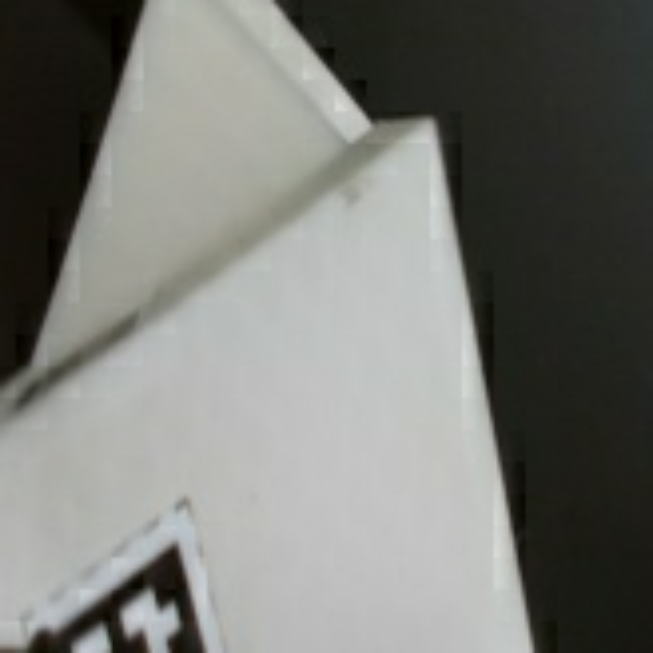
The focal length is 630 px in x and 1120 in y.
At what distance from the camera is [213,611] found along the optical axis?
9.5 centimetres

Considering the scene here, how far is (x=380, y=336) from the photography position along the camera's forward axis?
9.7 centimetres

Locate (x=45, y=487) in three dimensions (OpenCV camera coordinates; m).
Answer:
(-0.039, 0.013, 0.089)

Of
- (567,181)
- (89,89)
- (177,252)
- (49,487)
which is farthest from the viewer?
(567,181)

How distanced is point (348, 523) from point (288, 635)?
0.53 inches

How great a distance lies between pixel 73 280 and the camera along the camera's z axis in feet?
0.380

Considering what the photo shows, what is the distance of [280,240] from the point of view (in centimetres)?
9.3

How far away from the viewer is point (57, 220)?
0.794 ft

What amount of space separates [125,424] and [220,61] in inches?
1.81

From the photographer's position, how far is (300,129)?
122mm

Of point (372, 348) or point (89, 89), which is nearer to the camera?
point (372, 348)

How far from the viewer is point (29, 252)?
0.241 m

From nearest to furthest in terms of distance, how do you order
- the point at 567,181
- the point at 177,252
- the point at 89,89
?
the point at 177,252 < the point at 89,89 < the point at 567,181

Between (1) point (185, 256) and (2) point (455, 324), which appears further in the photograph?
(1) point (185, 256)

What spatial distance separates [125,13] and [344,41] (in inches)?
3.34

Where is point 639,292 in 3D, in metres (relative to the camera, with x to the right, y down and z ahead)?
(0.149, -0.009, 0.299)

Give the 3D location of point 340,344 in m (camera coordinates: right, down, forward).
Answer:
(0.002, 0.002, 0.096)

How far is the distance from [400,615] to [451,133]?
0.626 ft

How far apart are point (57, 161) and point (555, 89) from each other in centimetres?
20.8

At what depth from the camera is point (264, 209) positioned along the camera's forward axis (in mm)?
119

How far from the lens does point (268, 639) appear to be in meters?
0.097

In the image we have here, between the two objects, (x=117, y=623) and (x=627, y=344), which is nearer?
(x=117, y=623)

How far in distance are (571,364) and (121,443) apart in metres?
0.250
